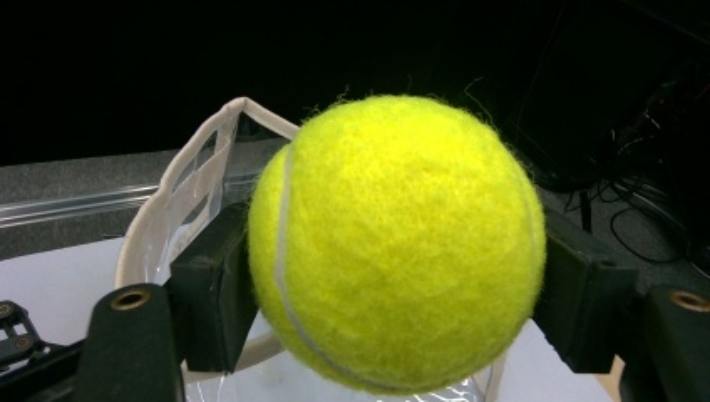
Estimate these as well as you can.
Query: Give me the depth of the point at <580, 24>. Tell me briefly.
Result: Roughly 47.9in from the viewpoint.
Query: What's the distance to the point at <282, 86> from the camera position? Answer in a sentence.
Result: Its depth is about 49.7in.
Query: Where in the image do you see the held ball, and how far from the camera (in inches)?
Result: <394, 243>, 2.3in
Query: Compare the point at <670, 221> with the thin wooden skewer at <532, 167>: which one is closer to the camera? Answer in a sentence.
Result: I don't see any thin wooden skewer in this image.
